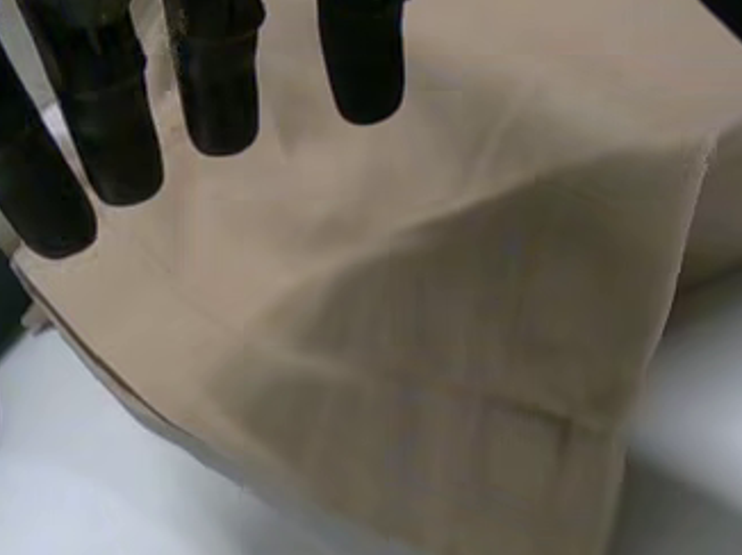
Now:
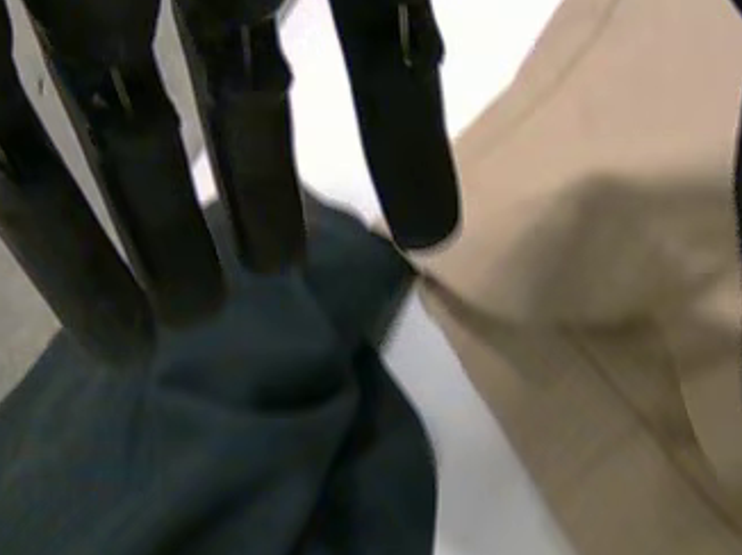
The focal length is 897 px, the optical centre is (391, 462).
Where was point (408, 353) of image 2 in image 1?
[11, 371]
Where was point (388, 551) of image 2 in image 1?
out of view
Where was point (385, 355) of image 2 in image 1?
out of view
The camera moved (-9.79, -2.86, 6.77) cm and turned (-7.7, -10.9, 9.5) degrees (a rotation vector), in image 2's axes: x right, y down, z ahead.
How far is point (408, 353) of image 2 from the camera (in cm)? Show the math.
Same point in image 1: (11, 371)
Lens distortion: small
With the camera's turn undone = (11, 371) rotated by (7.7, 10.9, -9.5) degrees = (175, 305)
Parallax in x = 175 - 408 = -233 px
Pixels from centre = 175 - 391 = -216 px
Depth = (focal length * move right - pixels from centre * move ahead) / parallax = (897 * (-9.79) - (-216) * 6.77) / (-233) = (-8781.63 - (-1462.32)) / (-233) = -7319.31 / (-233) = 31.4 cm
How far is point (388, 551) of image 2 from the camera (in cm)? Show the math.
Same point in image 1: out of view, so can't triangulate
Depth by eye ~ 26.4 cm
